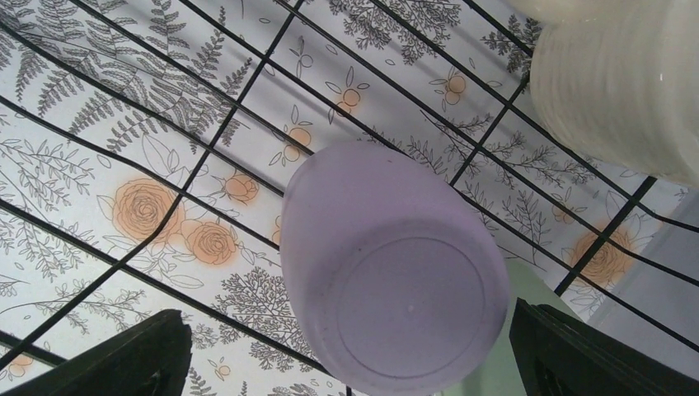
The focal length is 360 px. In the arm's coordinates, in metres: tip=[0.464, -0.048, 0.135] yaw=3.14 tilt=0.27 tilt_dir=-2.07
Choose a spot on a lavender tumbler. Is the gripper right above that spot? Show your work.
Lavender tumbler: pixel (394, 271)
Going straight down, the gripper lands at: (358, 327)
Error right in the picture ~ 0.008 m
Error up in the picture ~ 0.019 m
Picture right, in the arm's axes = (cos(yaw), sin(yaw)) = (cos(3.14), sin(3.14)) = (-1.000, 0.002)
Picture up, in the arm's axes = (-sin(yaw), cos(yaw)) = (-0.002, -1.000)
Move = error right * picture right + error up * picture up = 0.008 * (-1.000, 0.002) + 0.019 * (-0.002, -1.000) = (-0.008, -0.019) m
Goal = tip + move = (0.464, -0.048) + (-0.008, -0.019) = (0.456, -0.067) m
Distance to move = sqrt((-0.008)**2 + (-0.019)**2) = 0.021 m
Lined up (within 0.02 m)? 0.021 >= 0.02, so no
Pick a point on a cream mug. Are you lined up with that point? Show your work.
Cream mug: pixel (615, 88)
Going straight down, the gripper lands at: (358, 327)
Error right in the picture ~ 0.098 m
Error up in the picture ~ 0.064 m
Picture right, in the arm's axes = (cos(yaw), sin(yaw)) = (cos(3.14), sin(3.14)) = (-1.000, 0.002)
Picture up, in the arm's axes = (-sin(yaw), cos(yaw)) = (-0.002, -1.000)
Move = error right * picture right + error up * picture up = 0.098 * (-1.000, 0.002) + 0.064 * (-0.002, -1.000) = (-0.098, -0.064) m
Goal = tip + move = (0.464, -0.048) + (-0.098, -0.064) = (0.366, -0.112) m
Distance to move = sqrt((-0.098)**2 + (-0.064)**2) = 0.117 m
Lined up (within 0.02 m)? 0.117 >= 0.02, so no
